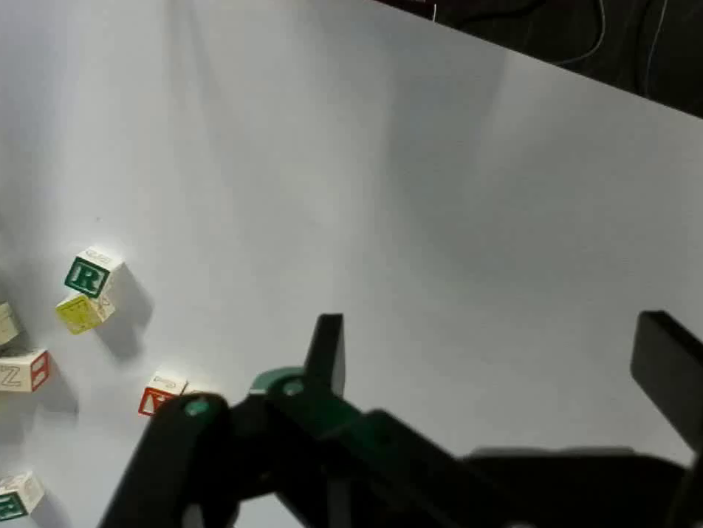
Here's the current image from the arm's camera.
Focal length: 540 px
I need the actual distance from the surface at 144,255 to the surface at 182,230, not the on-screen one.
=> 4.3 cm
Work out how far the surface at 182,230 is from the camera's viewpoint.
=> 50.2 cm
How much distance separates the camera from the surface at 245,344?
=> 53.7 cm
